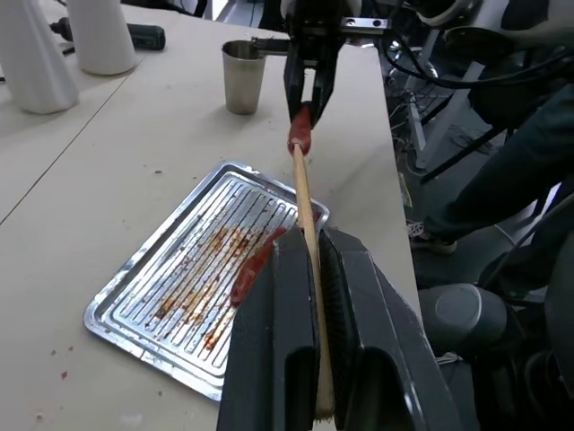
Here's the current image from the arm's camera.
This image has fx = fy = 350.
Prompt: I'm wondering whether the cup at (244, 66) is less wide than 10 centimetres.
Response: yes

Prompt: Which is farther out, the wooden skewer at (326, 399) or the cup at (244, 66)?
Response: cup

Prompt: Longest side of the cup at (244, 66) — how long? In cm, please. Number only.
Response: 9.5

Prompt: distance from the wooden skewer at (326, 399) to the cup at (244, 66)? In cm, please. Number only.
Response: 43.6

